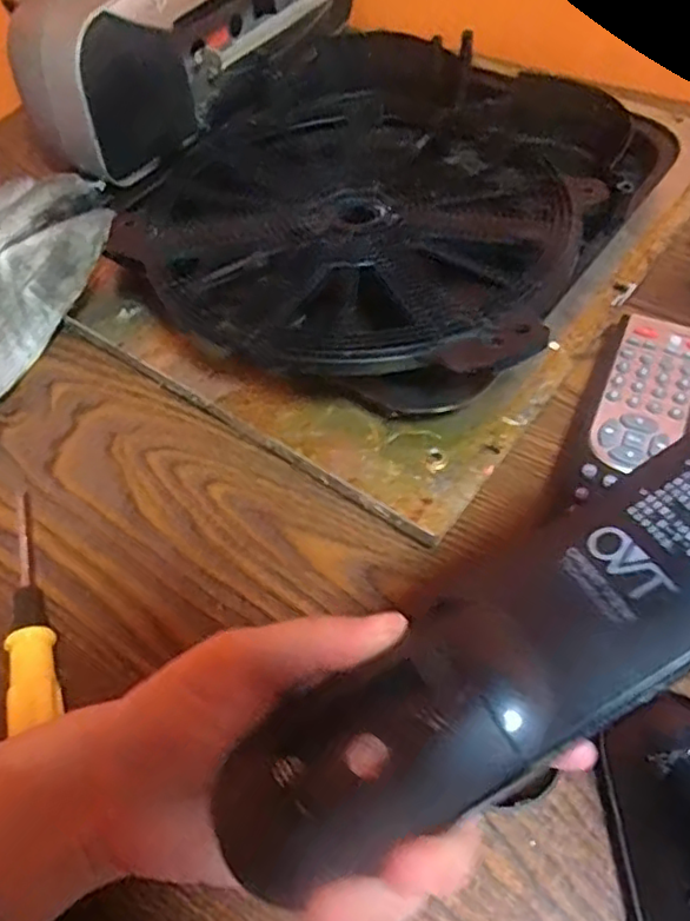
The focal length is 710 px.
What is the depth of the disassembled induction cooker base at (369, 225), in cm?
42.7
